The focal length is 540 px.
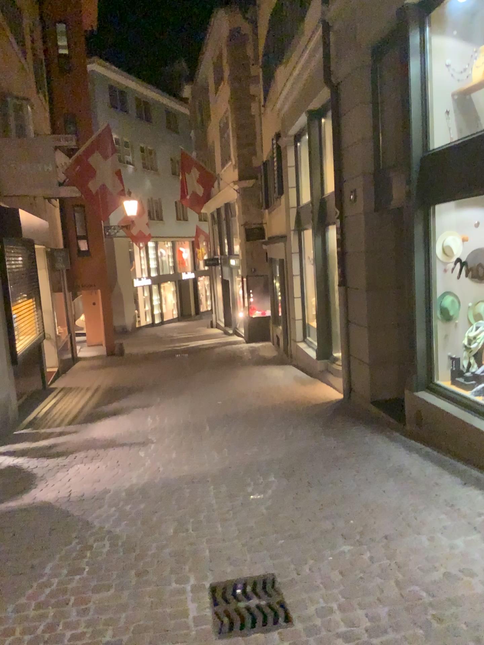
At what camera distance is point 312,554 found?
10.5 ft

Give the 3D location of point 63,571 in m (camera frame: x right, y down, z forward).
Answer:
(-1.05, 1.52, 3.17)

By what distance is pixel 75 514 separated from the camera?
4027mm

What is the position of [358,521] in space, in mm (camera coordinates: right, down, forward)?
(780, 1375, 3576)

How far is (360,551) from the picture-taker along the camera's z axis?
10.4ft

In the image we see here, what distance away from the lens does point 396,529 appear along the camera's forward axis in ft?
11.2

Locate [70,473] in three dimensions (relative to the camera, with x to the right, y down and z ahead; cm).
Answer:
(-157, 146, 495)

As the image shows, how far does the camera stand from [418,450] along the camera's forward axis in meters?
4.88

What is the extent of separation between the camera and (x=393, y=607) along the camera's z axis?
2607mm

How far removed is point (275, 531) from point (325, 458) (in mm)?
1440

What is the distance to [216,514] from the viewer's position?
3887mm

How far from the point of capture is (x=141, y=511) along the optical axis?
4008mm

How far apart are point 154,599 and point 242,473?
76.0 inches

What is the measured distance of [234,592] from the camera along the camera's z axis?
288 centimetres
